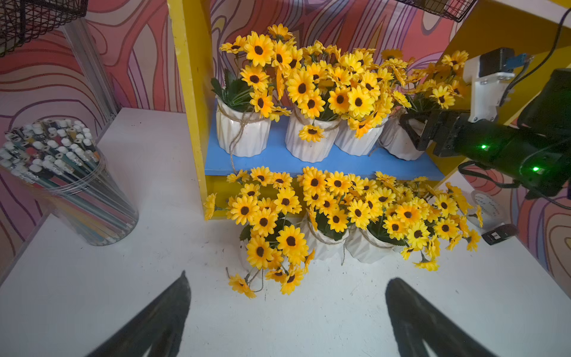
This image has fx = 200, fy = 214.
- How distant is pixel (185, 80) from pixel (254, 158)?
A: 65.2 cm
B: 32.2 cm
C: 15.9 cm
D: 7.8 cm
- C: 15.9 cm
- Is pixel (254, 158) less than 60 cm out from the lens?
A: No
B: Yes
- B: Yes
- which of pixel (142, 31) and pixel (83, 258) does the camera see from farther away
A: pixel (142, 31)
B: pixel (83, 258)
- A: pixel (142, 31)
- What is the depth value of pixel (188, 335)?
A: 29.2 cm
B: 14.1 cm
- A: 29.2 cm
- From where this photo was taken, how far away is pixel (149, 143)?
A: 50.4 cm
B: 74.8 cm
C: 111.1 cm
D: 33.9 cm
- A: 50.4 cm
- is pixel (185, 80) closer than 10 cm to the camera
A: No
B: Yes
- A: No
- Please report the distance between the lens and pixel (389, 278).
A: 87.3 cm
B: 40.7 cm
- B: 40.7 cm
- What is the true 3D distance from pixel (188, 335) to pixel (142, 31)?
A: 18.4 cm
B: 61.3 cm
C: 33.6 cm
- B: 61.3 cm
